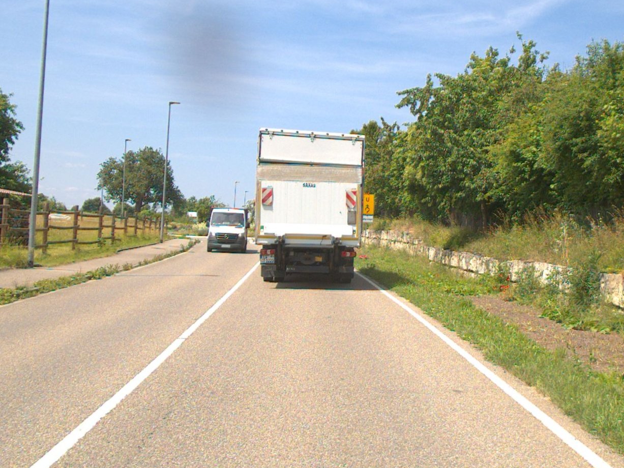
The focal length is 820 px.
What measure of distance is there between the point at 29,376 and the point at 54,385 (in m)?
0.60

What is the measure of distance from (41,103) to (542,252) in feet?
43.6

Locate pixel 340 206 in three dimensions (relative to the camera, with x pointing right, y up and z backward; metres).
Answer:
(0.67, 0.60, -19.15)

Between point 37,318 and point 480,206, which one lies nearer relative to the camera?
point 37,318

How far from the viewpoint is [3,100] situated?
44.0 metres

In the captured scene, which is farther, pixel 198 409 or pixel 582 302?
pixel 582 302

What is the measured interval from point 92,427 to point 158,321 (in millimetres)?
6648

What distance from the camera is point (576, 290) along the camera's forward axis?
49.0 feet

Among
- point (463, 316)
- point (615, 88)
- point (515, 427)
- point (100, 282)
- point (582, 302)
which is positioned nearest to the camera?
point (515, 427)

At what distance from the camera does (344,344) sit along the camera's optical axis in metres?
10.8

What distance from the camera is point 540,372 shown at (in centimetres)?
824

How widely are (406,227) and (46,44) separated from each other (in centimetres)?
2536

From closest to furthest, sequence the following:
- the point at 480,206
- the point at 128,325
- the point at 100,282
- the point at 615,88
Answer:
the point at 128,325, the point at 615,88, the point at 100,282, the point at 480,206

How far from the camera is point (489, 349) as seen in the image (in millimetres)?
10150

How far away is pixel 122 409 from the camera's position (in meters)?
6.86

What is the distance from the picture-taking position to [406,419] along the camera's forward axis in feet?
21.8

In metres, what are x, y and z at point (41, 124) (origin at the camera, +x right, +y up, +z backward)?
(-7.03, 2.72, -21.78)

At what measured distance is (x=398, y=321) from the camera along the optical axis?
44.0 feet

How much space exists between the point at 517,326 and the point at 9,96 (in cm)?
3772

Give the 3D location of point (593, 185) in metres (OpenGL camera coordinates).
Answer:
(6.80, 1.10, -19.46)

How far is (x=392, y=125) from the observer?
169 ft

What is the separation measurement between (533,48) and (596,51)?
47.2 feet

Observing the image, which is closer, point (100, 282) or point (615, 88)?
point (615, 88)
